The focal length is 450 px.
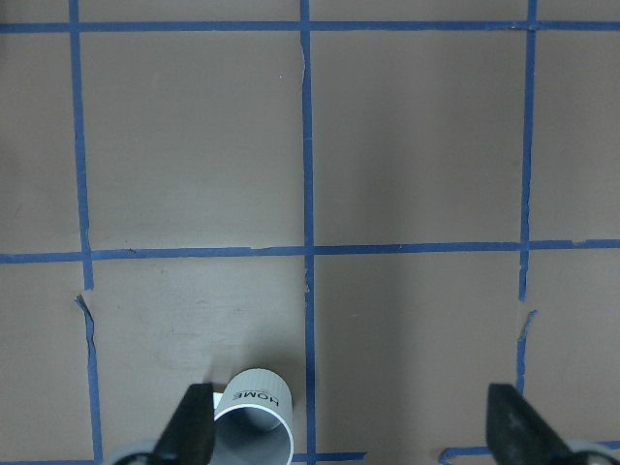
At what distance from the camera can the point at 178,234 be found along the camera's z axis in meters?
0.483

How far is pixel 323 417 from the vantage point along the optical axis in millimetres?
507

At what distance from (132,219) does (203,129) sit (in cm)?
12.3

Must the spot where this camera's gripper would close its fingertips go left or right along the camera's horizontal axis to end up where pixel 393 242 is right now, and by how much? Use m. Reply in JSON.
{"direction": "right", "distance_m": 0.076}

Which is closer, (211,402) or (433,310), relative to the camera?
(211,402)

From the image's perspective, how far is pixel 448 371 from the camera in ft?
1.665

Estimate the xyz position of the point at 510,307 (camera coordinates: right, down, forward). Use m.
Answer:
(0.220, 0.085, 0.504)

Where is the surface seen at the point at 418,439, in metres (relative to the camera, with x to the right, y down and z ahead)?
(0.119, 0.238, 0.513)

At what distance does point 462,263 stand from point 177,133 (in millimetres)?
340

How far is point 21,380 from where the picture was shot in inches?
19.30

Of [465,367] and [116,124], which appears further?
[465,367]

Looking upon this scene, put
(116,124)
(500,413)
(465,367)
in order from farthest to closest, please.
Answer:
(465,367) → (116,124) → (500,413)

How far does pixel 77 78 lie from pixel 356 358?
0.424 metres

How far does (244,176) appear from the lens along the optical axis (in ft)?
1.578

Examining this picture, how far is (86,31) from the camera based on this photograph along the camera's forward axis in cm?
46.2

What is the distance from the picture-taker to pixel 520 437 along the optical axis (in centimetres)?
12.3

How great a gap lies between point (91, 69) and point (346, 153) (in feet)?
0.920

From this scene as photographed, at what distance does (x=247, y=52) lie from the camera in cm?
47.0

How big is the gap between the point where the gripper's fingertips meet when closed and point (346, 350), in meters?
0.350

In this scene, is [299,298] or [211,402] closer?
[211,402]

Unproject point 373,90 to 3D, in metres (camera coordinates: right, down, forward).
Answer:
(0.063, -0.151, 0.478)

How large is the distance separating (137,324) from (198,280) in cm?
8.3

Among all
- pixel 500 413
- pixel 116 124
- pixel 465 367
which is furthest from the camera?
pixel 465 367

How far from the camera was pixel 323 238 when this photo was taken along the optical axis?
490 mm

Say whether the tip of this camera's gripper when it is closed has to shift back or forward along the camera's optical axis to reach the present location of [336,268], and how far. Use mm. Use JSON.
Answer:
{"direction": "forward", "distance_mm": 332}

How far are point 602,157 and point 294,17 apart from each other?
1.206 feet

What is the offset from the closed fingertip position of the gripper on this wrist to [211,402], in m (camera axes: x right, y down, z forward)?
(-0.044, -0.005, -0.020)
